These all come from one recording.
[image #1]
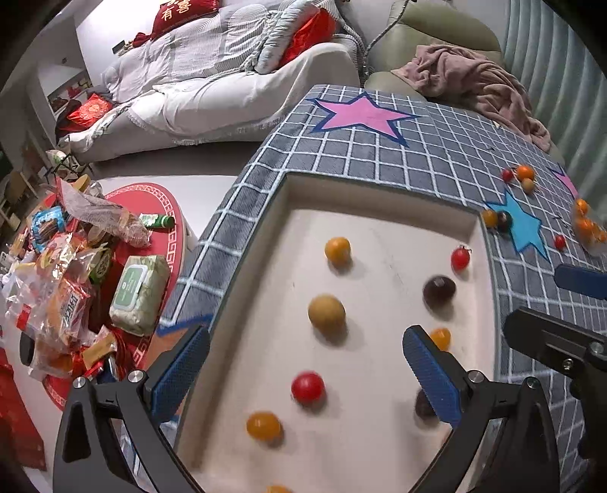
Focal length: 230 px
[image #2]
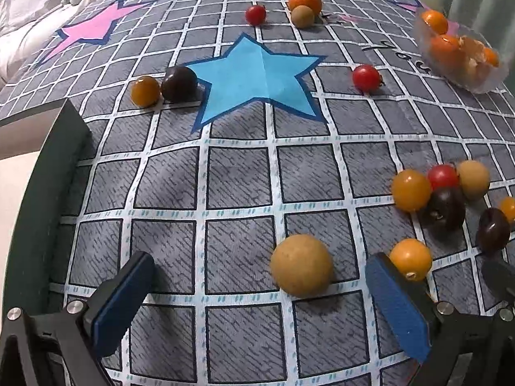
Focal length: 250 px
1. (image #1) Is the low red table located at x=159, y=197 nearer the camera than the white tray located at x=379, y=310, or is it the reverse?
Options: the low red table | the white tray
the white tray
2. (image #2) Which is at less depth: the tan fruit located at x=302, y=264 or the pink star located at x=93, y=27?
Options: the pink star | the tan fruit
the tan fruit
